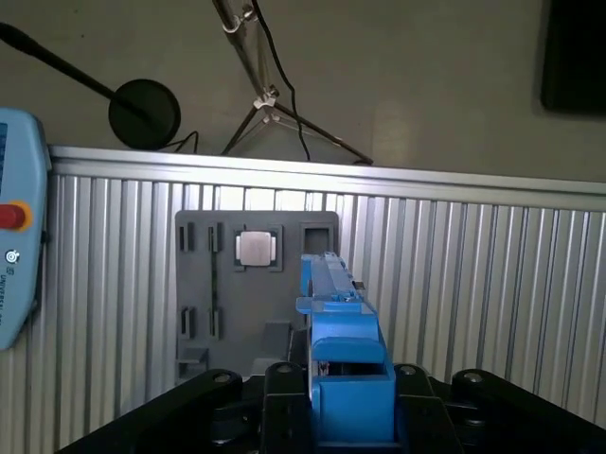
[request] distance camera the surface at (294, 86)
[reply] Approx. 49.6 inches.
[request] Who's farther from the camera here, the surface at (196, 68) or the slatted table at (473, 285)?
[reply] The surface at (196, 68).
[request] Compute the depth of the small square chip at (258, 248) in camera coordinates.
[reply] Approx. 18.1 inches.
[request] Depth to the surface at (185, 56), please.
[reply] Approx. 49.5 inches.
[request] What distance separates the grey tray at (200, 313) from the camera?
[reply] Approx. 18.8 inches.
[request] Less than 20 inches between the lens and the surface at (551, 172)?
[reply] Nope.
